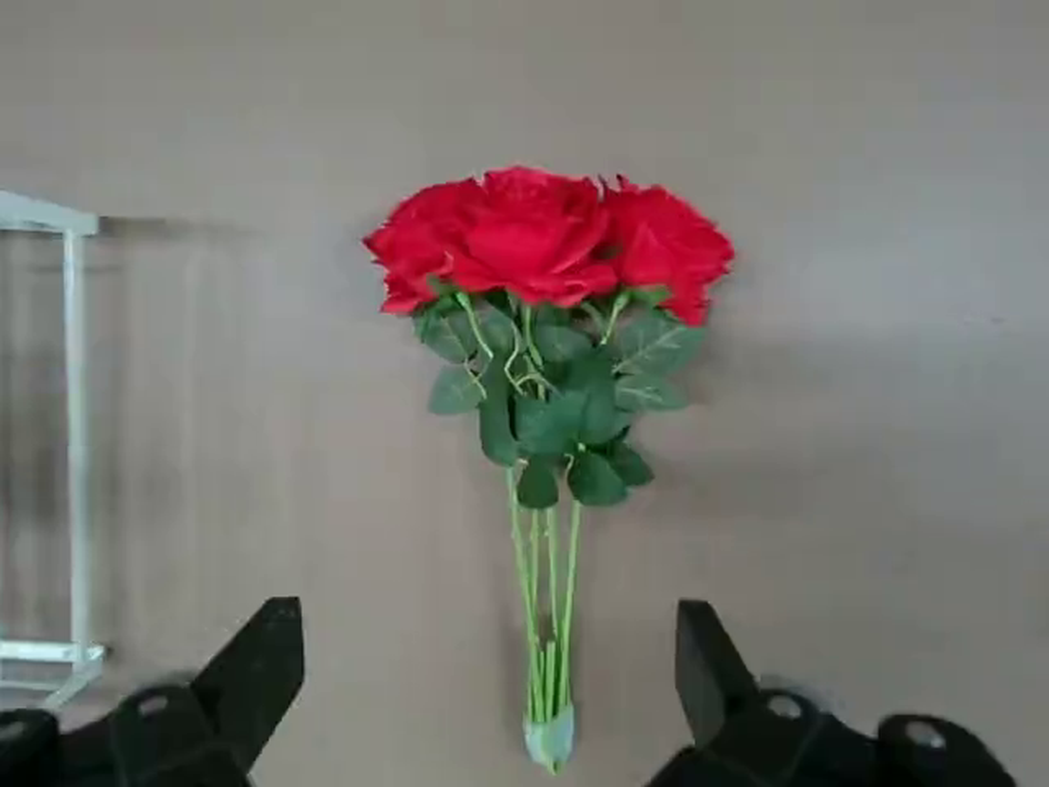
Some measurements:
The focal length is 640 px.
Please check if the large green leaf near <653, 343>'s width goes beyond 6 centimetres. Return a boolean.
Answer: False
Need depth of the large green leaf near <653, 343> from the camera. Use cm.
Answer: 37.9
